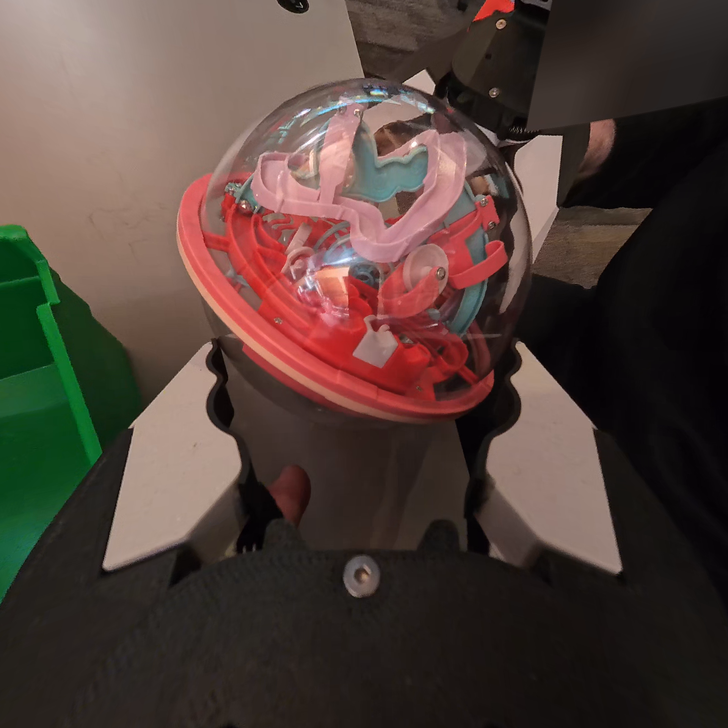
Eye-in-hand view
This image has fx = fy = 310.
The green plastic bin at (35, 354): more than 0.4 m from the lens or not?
no
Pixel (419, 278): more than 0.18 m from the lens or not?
no
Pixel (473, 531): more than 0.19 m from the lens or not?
yes
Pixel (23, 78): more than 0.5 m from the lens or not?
no
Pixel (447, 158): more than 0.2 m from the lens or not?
no
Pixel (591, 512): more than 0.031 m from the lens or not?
yes
